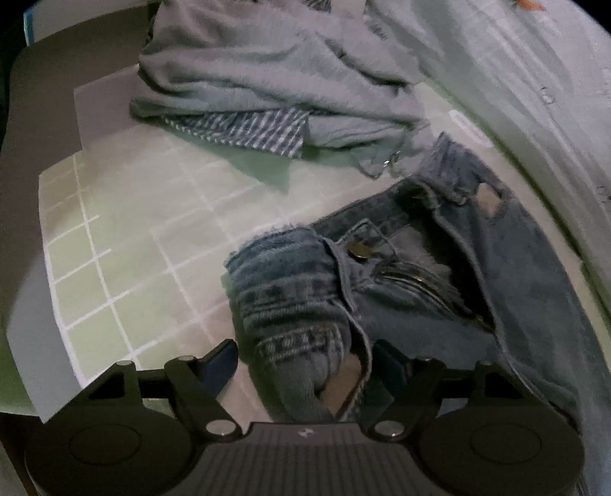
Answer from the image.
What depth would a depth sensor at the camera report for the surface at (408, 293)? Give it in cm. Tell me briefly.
Somewhere near 18.0cm.
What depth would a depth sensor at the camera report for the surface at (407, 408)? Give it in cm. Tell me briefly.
Somewhere near 6.8cm.
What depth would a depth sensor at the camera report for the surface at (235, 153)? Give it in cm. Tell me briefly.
Somewhere near 22.5cm.
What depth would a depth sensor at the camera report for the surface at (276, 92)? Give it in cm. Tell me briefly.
Somewhere near 21.1cm.
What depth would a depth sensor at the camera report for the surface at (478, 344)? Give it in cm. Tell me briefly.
Somewhere near 17.3cm.
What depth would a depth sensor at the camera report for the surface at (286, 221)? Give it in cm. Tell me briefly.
Somewhere near 20.9cm.
